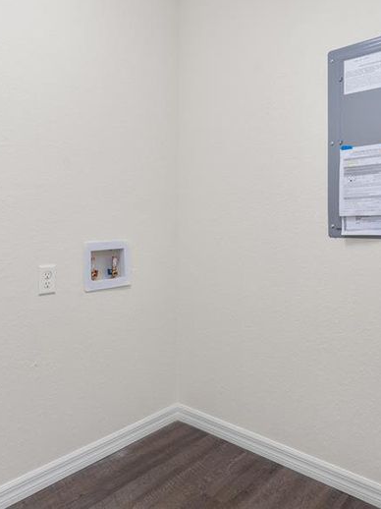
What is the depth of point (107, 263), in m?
1.998
